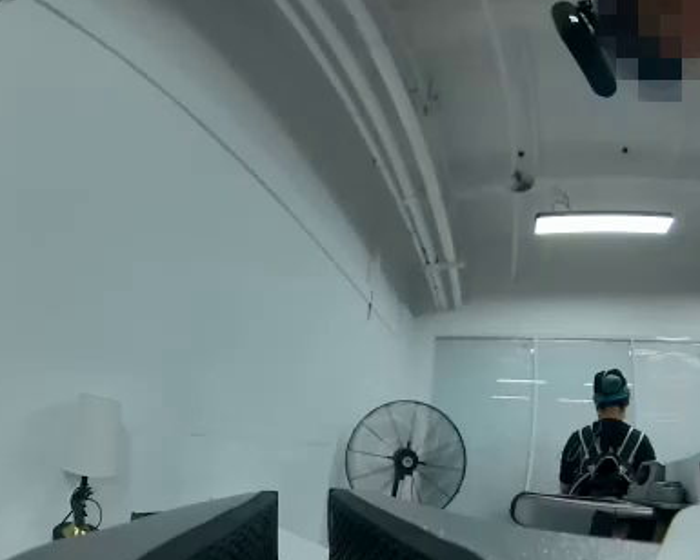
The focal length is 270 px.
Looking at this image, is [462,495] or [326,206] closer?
[326,206]

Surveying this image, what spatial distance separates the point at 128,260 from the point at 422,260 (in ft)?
7.738

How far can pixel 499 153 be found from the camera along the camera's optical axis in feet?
8.322

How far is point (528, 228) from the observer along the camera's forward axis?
3.195 m

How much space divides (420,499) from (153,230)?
214.6 centimetres

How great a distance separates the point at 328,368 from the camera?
159.8 centimetres

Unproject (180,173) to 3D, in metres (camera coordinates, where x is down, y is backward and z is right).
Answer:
(-0.421, -0.903, -0.596)

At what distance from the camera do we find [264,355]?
1141mm

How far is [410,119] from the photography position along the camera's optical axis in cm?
154.1

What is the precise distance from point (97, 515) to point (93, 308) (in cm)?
61.3

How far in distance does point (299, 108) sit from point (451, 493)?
278.0 centimetres

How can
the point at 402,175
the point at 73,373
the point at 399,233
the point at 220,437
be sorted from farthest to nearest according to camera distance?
the point at 399,233
the point at 402,175
the point at 220,437
the point at 73,373

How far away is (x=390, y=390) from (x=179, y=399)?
2.177 metres

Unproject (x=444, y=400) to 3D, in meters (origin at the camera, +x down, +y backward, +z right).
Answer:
(1.307, -2.842, 1.101)

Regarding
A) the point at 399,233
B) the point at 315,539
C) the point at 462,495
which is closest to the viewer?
the point at 315,539

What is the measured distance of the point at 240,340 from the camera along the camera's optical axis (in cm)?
104.0

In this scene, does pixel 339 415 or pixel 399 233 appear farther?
pixel 399 233

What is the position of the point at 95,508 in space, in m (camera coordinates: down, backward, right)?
(0.596, -0.386, -0.704)

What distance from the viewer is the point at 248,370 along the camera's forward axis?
1043 millimetres

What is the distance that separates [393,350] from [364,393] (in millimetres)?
800

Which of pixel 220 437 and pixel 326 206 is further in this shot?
pixel 326 206

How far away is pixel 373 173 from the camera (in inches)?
110.25

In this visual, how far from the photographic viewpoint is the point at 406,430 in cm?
166.5
